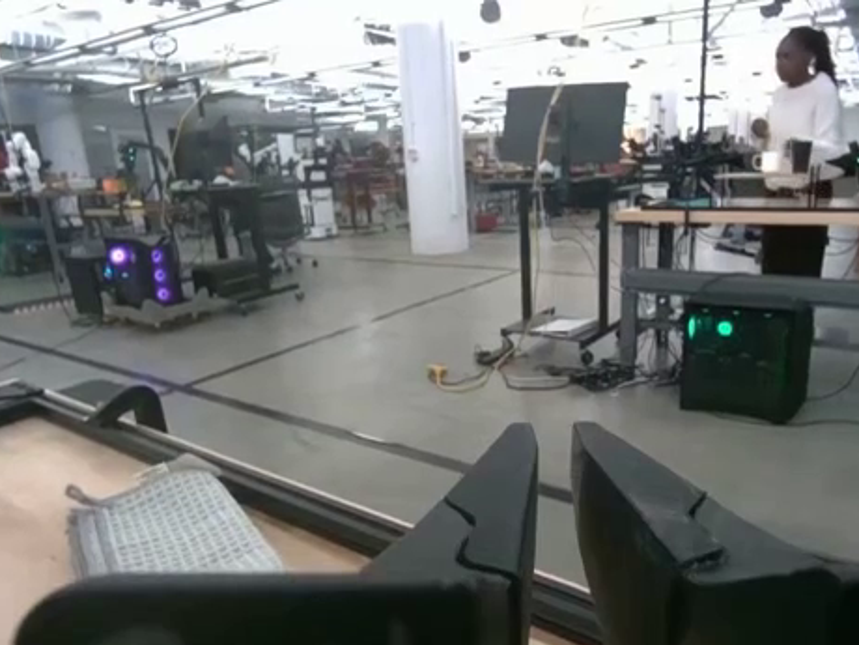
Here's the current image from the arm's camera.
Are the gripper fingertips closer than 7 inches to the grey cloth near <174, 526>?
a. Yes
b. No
b.
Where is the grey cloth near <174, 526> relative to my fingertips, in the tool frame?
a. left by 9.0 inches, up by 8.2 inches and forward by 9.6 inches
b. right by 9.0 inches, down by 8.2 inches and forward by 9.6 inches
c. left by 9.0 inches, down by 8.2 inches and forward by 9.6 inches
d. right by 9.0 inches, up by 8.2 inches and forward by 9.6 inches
c.
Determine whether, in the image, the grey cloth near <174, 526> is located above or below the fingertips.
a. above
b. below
b.
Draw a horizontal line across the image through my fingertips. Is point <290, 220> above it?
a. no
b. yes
b.
